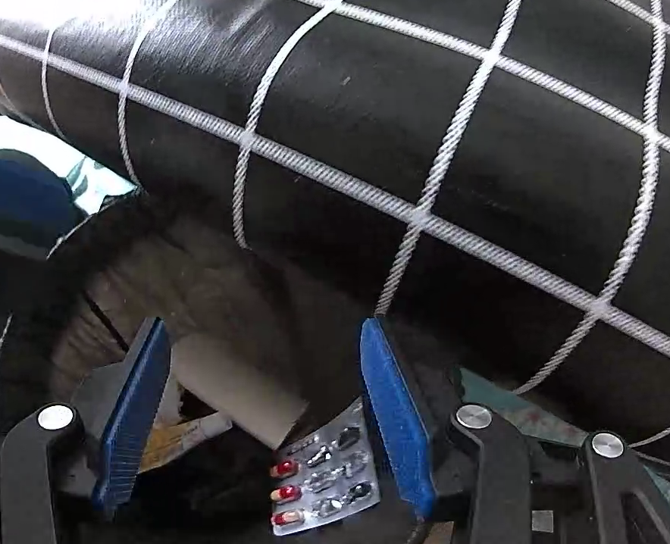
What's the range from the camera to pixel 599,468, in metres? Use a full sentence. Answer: The photo places pixel 599,468 at a depth of 0.068m.
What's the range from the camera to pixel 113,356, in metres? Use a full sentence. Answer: The photo places pixel 113,356 at a depth of 0.269m.
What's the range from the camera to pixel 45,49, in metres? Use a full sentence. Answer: The photo places pixel 45,49 at a depth of 0.135m.
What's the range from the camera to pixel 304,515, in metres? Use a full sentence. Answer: The photo places pixel 304,515 at a depth of 0.239m.
